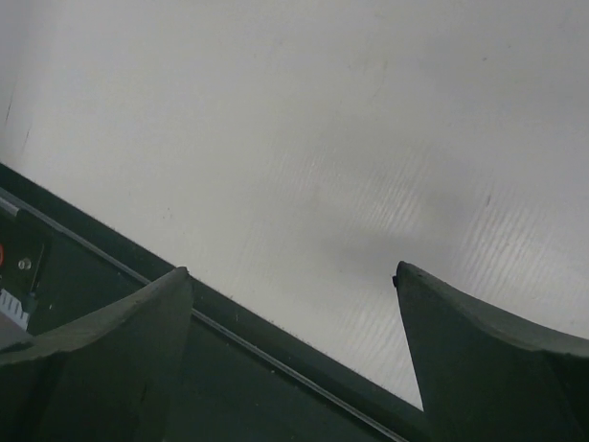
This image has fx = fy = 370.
I'm trying to tell which is farther from the camera, the surface at (x=51, y=138) or the surface at (x=233, y=48). the surface at (x=51, y=138)
what depth is the surface at (x=182, y=265) at 14.1 inches
From the surface at (x=233, y=48), how far is the surface at (x=394, y=373)? 12.1 inches
distance from the surface at (x=51, y=138) to the surface at (x=468, y=40)? 16.8 inches
